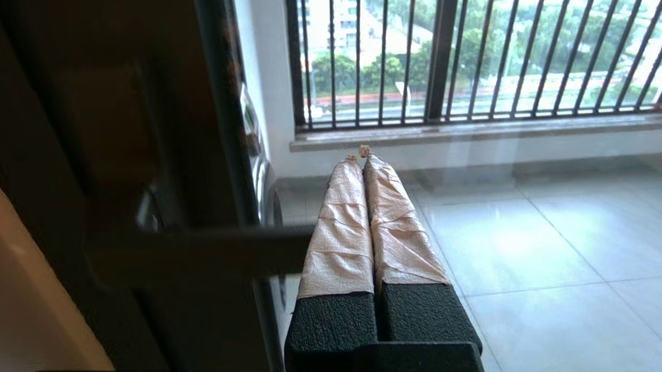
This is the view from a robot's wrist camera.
(1) how far away is the point at (559,184) from the camera in this shot
I need it in feet.
Solution: 6.5 feet
(2) Pick the farther one: the point at (537,343) or the point at (612,168).
Solution: the point at (612,168)
(3) The point at (301,167) is how far from the camera, in feet?
Solution: 6.5 feet
(4) What is the distance between the camera and the point at (441,227), in feet?
Solution: 5.7 feet
(5) Quick one: depth of the point at (437,108), in feet?
Solution: 6.5 feet
